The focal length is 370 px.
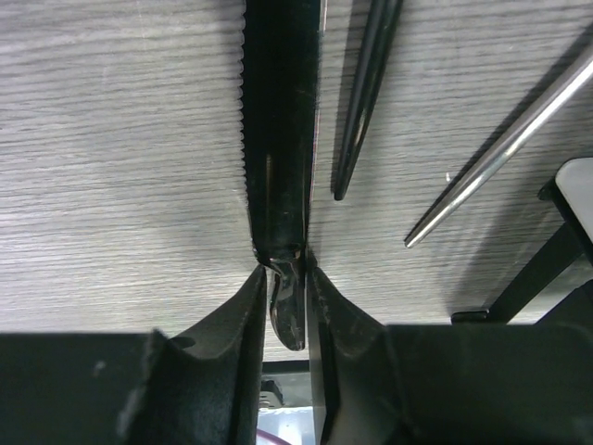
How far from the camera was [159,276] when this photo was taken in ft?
0.49

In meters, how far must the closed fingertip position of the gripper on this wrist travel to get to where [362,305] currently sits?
0.05

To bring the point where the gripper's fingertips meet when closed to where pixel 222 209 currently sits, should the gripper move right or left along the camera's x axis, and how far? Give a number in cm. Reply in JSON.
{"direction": "left", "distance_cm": 2.1}

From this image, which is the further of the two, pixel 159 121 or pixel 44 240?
pixel 44 240

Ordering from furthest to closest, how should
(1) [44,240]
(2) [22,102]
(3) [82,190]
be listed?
(1) [44,240]
(3) [82,190]
(2) [22,102]

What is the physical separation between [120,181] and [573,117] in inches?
4.84

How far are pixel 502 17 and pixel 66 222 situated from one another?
0.13 m

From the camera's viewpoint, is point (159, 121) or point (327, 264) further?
point (327, 264)

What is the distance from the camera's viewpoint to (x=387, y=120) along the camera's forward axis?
0.298 ft

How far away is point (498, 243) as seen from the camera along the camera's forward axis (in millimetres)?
138

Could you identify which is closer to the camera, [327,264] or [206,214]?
[206,214]

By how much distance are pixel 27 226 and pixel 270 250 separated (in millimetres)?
82

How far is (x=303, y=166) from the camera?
9.9 cm

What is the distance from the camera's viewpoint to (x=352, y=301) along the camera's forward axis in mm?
176

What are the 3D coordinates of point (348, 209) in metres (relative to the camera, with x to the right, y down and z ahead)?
(0.017, -0.005, 0.119)

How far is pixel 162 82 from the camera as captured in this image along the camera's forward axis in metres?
0.08

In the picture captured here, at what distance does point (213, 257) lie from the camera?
0.459ft

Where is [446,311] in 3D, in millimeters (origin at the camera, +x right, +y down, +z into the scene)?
(78, 46, 190)

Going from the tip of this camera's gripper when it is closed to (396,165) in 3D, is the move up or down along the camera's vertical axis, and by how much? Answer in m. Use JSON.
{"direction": "up", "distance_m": 0.035}

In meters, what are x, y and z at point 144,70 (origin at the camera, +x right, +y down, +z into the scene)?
(-0.033, -0.033, 0.078)

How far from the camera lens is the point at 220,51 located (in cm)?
7.5

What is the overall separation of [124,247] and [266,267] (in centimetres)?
5.2

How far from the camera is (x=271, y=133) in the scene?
91mm

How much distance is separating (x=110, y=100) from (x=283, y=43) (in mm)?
43

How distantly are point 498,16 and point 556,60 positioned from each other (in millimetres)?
19

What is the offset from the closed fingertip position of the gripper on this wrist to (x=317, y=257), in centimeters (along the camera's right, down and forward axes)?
(1.1, -0.5, -0.7)

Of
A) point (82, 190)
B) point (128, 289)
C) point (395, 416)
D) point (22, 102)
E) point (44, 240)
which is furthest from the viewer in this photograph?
point (128, 289)
